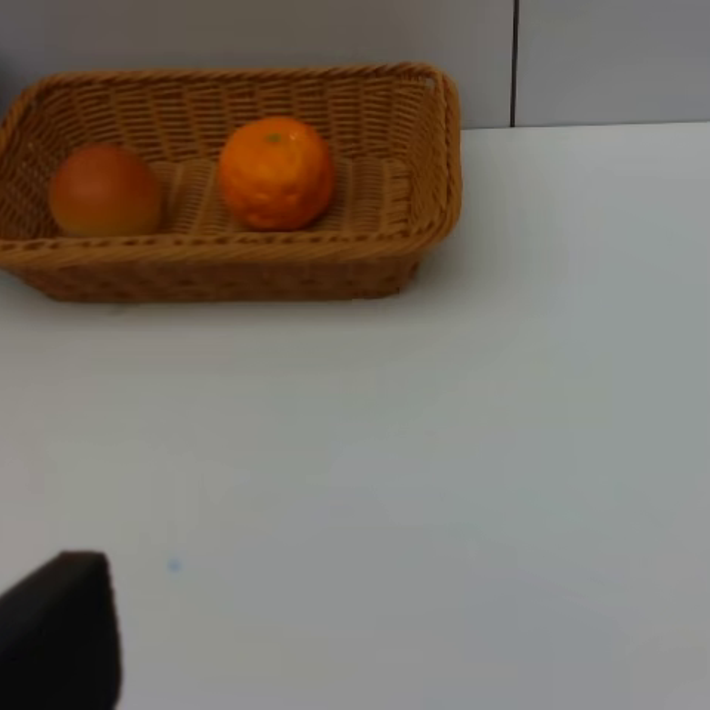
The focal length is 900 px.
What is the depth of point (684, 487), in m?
0.448
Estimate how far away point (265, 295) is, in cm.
54.5
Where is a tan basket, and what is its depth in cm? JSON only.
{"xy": [388, 119], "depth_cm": 62.8}
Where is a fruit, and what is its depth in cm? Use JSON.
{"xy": [277, 169], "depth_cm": 55.0}
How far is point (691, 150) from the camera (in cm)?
64.4
